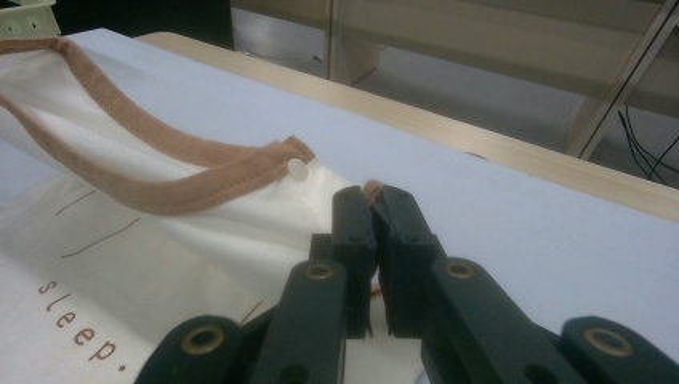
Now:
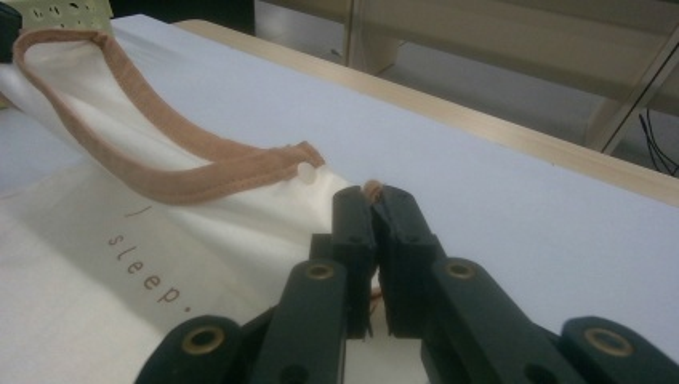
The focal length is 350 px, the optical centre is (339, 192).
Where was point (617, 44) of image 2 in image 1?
[593, 43]
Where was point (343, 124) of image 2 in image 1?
[313, 140]
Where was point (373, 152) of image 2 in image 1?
[344, 171]
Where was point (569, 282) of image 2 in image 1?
[550, 308]
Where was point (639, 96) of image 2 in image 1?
[617, 94]
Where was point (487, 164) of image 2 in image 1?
[463, 178]
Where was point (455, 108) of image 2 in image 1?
[431, 117]
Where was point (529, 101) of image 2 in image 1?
[511, 101]
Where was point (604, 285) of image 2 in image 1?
[586, 309]
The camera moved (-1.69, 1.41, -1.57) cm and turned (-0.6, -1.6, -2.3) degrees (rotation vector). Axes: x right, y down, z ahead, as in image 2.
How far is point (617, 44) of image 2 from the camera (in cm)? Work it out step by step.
In image 1: (593, 43)
Lens distortion: small
Corrected for the turn = (593, 43) rotated by (0.6, 1.6, 2.3) degrees = (615, 46)
Shift in x = 615 − 617 = -2 px, too small to triangulate
Depth by eye ≈ 120.6 cm
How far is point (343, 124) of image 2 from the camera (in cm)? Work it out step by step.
In image 1: (313, 140)
Lens distortion: small
Corrected for the turn = (313, 140) rotated by (0.6, 1.6, 2.3) degrees = (325, 136)
Shift in x = 325 − 343 = -18 px
Pixels from centre = 325 − 339 = -14 px
Depth = (focal length × move right − pixels from centre × move ahead) ÷ shift = (350 × (-1.69) − (-14) × (-1.57)) ÷ (-18) = (-591.5 − 21.98) ÷ (-18) = -613.48 ÷ (-18) = 34.1 cm
